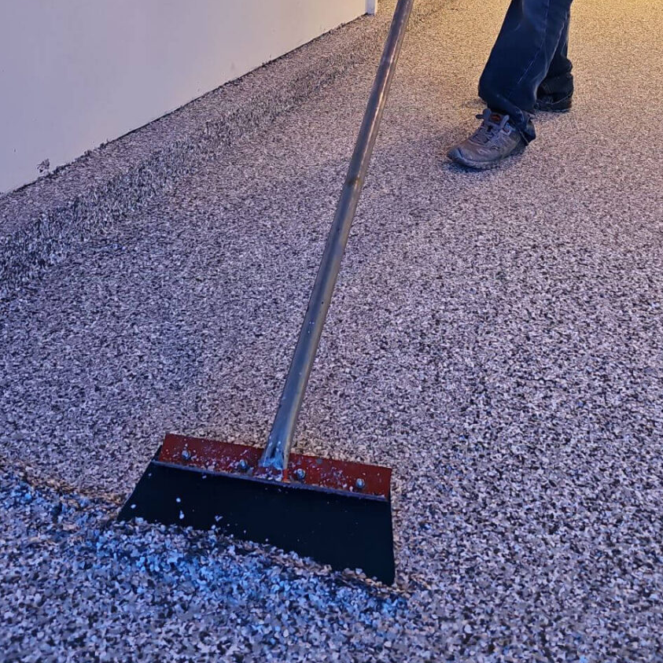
direct distance the long-handled spreading tool seen at (270, 473)–the metal tool handle seen at (340, 232):
0.51 m
camera range to the black rubber blade:
2.11 m
the metal tool handle depth from viewpoint:
2.38 m
the long-handled spreading tool range from camera:
2.14 m
distance from the gray sneaker seen at (488, 142) to the black rubber blade seen at (272, 510):
1.70 m
the gray sneaker seen at (488, 142) z distance from camera:
3.53 m
